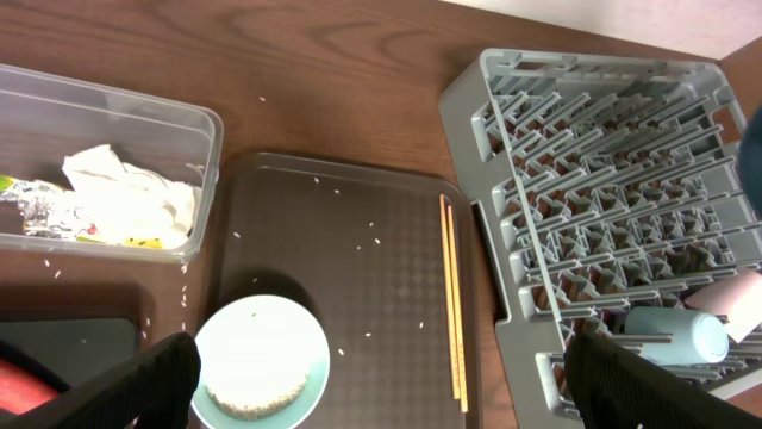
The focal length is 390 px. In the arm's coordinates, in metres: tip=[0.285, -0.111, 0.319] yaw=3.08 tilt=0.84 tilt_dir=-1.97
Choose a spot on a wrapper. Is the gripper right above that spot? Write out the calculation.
Wrapper: at (43, 215)
Spot straight below the gripper: (269, 344)
Error right in the picture ≈ -0.207 m
Error up in the picture ≈ 0.107 m
Picture right, in the arm's axes = (cos(yaw), sin(yaw)) = (cos(3.08), sin(3.08)) = (-0.998, 0.062)
Picture up, in the arm's axes = (-sin(yaw), cos(yaw)) = (-0.062, -0.998)
Move = error right × picture right + error up × picture up = -0.207 × (-0.998, 0.062) + 0.107 × (-0.062, -0.998) = (0.200, -0.120) m
Goal = tip + move = (0.285, -0.111) + (0.200, -0.120) = (0.485, -0.231) m
Distance to move = √(0.200² + (-0.120)²) = 0.233 m
Lined up (within 0.02 m)? 0.233 ≥ 0.02, so no
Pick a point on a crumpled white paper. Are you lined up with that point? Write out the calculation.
Crumpled white paper: at (125, 196)
Spot straight below the gripper: (269, 344)
Error right in the picture ≈ -0.141 m
Error up in the picture ≈ 0.126 m
Picture right, in the arm's axes = (cos(yaw), sin(yaw)) = (cos(3.08), sin(3.08)) = (-0.998, 0.062)
Picture up, in the arm's axes = (-sin(yaw), cos(yaw)) = (-0.062, -0.998)
Move = error right × picture right + error up × picture up = -0.141 × (-0.998, 0.062) + 0.126 × (-0.062, -0.998) = (0.133, -0.134) m
Goal = tip + move = (0.285, -0.111) + (0.133, -0.134) = (0.418, -0.245) m
Distance to move = √(0.133² + (-0.134)²) = 0.189 m
Lined up (within 0.02 m)? 0.189 ≥ 0.02, so no
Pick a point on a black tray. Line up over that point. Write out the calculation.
Black tray: at (72, 340)
Spot straight below the gripper: (269, 344)
Error right in the picture ≈ -0.166 m
Error up in the picture ≈ 0.002 m
Picture right, in the arm's axes = (cos(yaw), sin(yaw)) = (cos(3.08), sin(3.08)) = (-0.998, 0.062)
Picture up, in the arm's axes = (-sin(yaw), cos(yaw)) = (-0.062, -0.998)
Move = error right × picture right + error up × picture up = -0.166 × (-0.998, 0.062) + 0.002 × (-0.062, -0.998) = (0.166, -0.012) m
Goal = tip + move = (0.285, -0.111) + (0.166, -0.012) = (0.451, -0.123) m
Distance to move = √(0.166² + (-0.012)²) = 0.166 m
Lined up already (within 0.02 m)? 0.166 ≥ 0.02, so no
